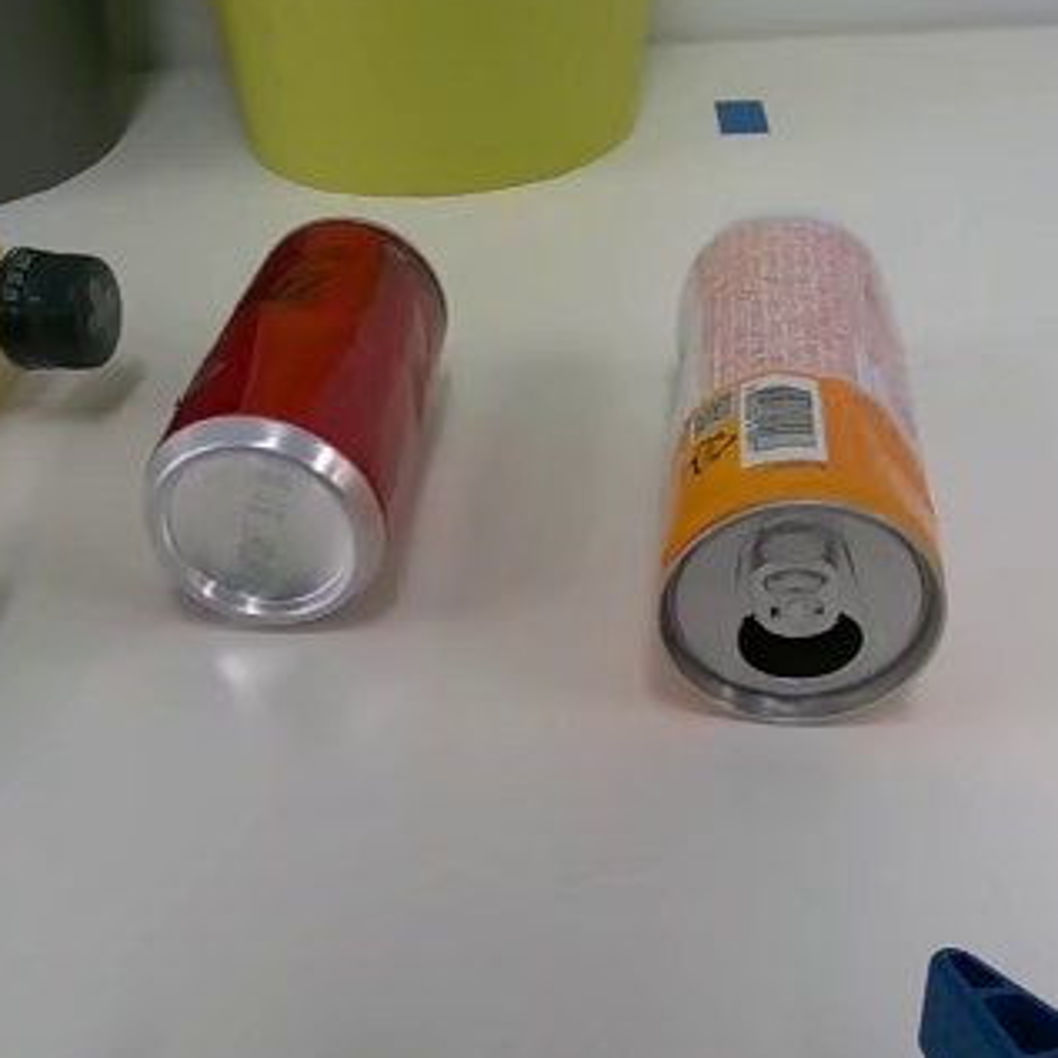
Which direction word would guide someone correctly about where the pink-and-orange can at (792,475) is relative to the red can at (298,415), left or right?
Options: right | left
right
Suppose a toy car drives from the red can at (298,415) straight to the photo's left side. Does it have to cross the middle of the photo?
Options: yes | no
no
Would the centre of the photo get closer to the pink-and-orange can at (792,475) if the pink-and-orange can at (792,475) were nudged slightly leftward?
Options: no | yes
yes
